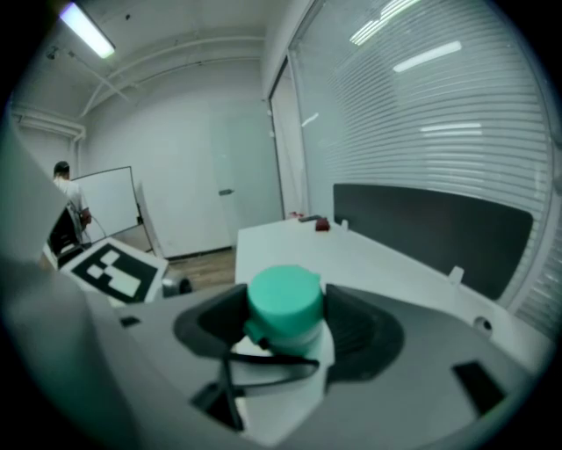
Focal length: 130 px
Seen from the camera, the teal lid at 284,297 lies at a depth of 0.3 feet.
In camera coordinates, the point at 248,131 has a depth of 5.4 feet.
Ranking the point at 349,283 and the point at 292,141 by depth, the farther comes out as the point at 292,141.
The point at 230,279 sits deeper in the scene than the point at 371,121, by 3.6 feet.
